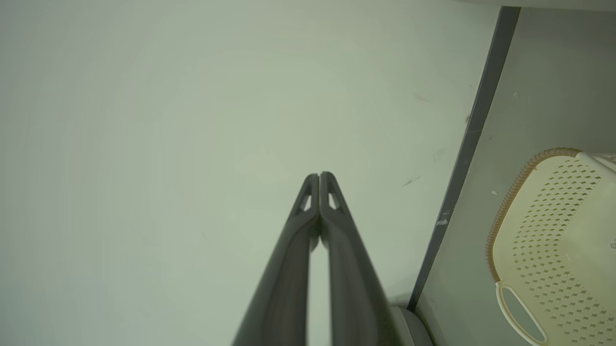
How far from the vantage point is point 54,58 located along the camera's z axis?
39.5 cm

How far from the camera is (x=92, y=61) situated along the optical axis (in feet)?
1.338

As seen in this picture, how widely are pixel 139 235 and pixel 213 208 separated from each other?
0.802 feet

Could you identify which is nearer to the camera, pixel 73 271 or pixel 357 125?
pixel 357 125

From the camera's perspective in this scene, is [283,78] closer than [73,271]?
Yes

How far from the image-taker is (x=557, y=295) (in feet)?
1.211

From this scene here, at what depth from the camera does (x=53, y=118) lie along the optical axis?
0.458 metres

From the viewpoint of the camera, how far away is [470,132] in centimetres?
58.2

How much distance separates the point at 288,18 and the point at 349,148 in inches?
12.17

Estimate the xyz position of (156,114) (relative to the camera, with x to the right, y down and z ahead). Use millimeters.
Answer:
(-310, -121, 483)

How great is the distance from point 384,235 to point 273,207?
40.0 cm

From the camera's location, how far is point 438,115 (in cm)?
55.1

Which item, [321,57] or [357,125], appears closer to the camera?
[321,57]

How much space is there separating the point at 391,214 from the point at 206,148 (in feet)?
1.880

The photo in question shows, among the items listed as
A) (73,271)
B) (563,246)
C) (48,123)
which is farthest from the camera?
(73,271)

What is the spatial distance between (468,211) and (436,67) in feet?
1.422

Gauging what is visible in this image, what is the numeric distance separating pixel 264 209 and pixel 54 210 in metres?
0.553

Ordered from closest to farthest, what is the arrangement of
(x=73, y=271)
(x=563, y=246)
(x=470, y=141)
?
(x=563, y=246)
(x=470, y=141)
(x=73, y=271)

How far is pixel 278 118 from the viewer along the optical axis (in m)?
0.519

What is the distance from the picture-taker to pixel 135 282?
2.668 ft

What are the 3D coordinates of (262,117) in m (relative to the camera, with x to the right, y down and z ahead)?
(-0.096, -0.120, 0.514)

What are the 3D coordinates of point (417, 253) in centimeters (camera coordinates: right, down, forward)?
(42.4, 31.2, 89.6)

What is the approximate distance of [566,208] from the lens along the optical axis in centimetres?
36.8
